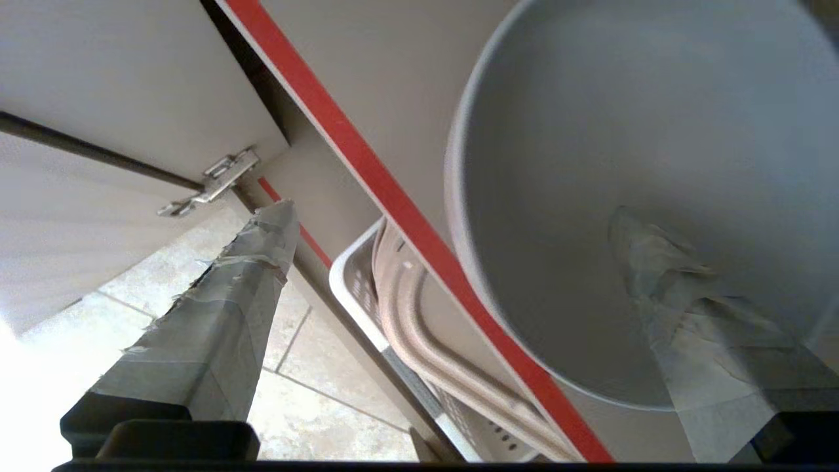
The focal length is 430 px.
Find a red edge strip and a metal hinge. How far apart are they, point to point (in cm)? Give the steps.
Red edge strip: pixel (266, 33), depth ≈ 14.8 cm
Metal hinge: pixel (228, 169), depth ≈ 44.3 cm
Difference across the image ≈ 14.6 cm
Depth difference = 44.3 - 14.8 = 29.5 cm
Distance = √(difference across the image² + depth difference²) = √(14.6² + 29.5²) = 32.9 cm
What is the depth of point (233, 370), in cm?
8.5
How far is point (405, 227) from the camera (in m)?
0.159
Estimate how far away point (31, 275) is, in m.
0.369
